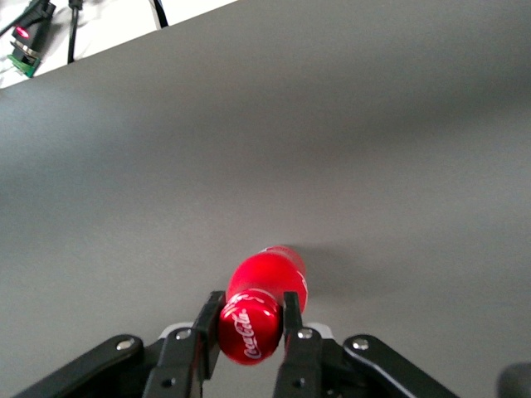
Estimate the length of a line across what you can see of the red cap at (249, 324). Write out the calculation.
Actual span ≈ 3.1 cm
Opposite edges: (249, 288), (249, 364)
Span in pixels = 364 - 288 = 76 px
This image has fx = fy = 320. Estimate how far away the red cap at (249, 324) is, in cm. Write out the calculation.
Depth = focal length * actual span / span in pixels = 320 * 3.1 / 76 = 13.1 cm
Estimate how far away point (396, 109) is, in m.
0.309
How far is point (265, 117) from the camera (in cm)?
32.5
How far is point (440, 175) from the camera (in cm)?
29.8
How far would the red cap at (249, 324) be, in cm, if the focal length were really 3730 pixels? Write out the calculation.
Depth = focal length * actual span / span in pixels = 3730 * 3.1 / 76 = 152.1 cm
